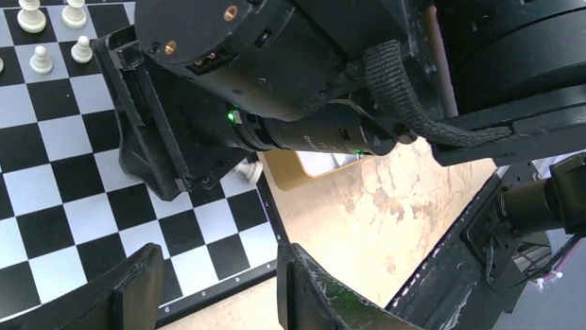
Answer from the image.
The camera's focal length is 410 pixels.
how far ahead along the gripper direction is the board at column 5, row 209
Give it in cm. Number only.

9.3

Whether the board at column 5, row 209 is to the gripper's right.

No

